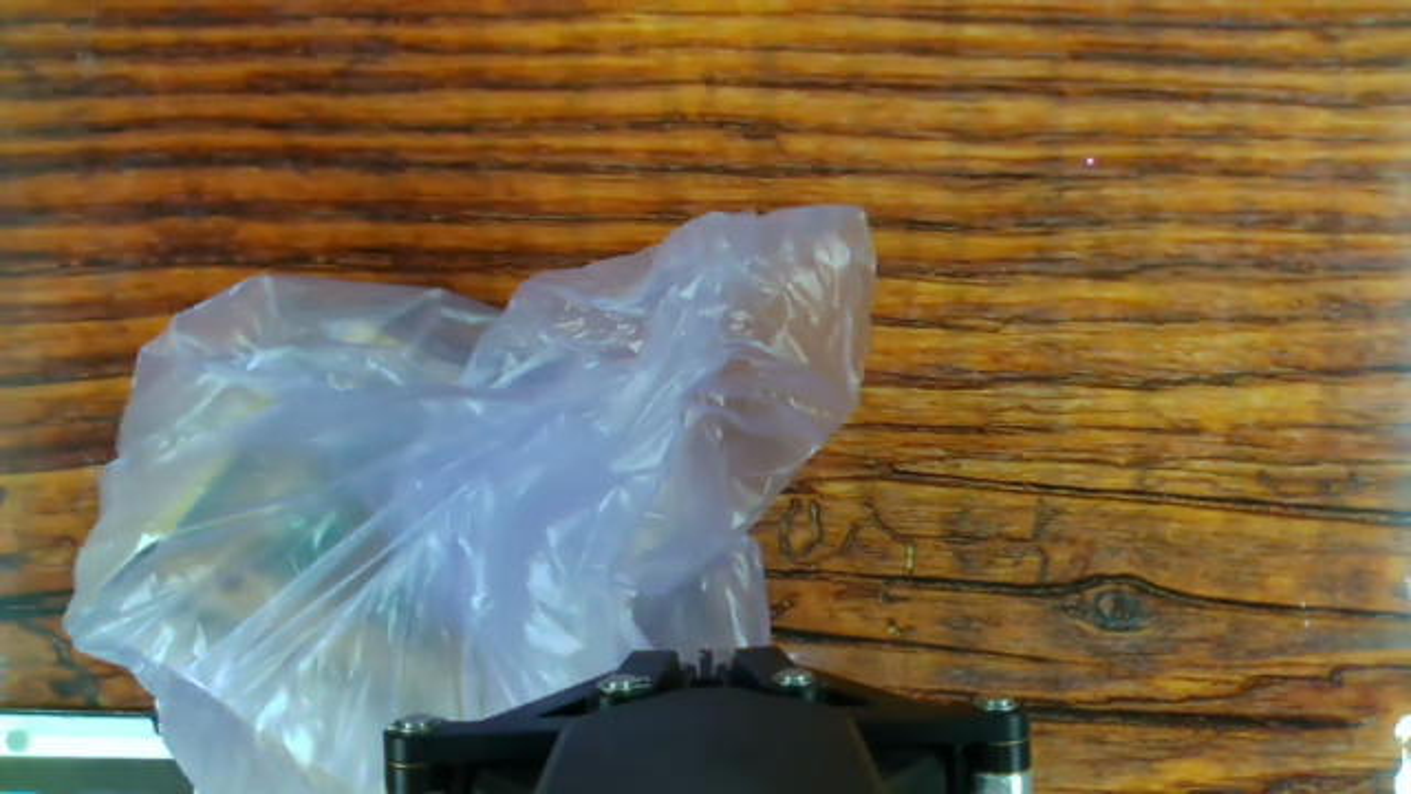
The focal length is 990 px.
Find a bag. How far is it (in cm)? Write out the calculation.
Location: (444, 488)
Edges: (76, 569), (797, 468)
Apparent size = sqrt((797 - 76)^2 + (569 - 468)^2) = 728 px
True size ≈ 23.0 cm
Depth = focal length * true size / apparent size = 990 * 23.0 / 728 = 31.3 cm
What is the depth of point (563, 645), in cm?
27.6
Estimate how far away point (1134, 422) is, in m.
0.429
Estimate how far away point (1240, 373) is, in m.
0.427
